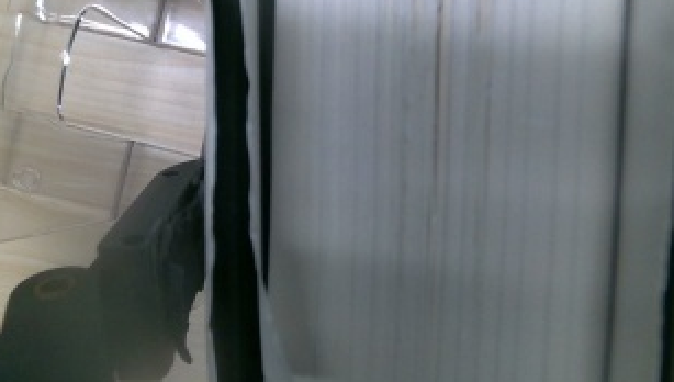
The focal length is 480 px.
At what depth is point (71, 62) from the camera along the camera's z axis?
0.258 m

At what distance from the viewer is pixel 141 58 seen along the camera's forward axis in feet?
0.846

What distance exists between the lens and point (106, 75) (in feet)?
0.850

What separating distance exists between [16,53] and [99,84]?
0.049m

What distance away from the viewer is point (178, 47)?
0.842ft

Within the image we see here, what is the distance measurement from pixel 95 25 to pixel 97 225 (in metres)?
0.114

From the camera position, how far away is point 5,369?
55 mm

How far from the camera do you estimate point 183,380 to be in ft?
0.881

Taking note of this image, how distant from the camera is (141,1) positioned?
0.256 meters

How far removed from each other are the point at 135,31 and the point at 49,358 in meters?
0.242

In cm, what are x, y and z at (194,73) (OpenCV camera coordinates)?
(-7.9, -6.5, 25.7)

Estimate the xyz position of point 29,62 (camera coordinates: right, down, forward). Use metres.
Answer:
(-0.157, -0.065, 0.229)

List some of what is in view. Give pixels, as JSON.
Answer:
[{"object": "clear plastic rack", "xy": [60, 88]}]

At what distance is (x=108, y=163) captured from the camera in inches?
10.29

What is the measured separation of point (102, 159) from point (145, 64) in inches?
2.33
